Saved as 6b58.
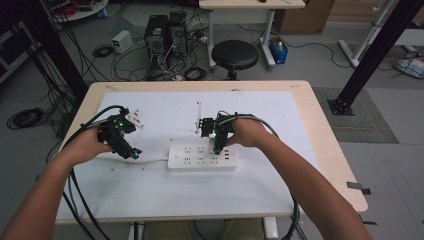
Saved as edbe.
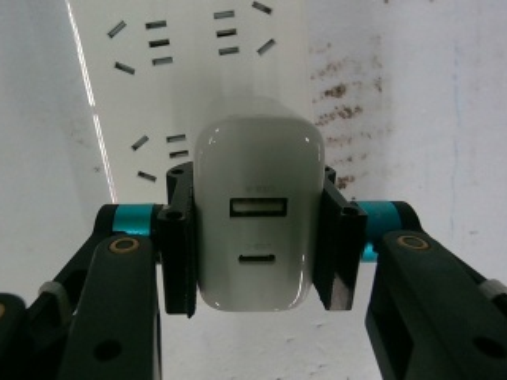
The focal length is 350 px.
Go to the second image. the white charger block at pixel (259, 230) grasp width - 3.2 centimetres.
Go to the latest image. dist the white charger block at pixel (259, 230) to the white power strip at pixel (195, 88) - 6.8 centimetres.
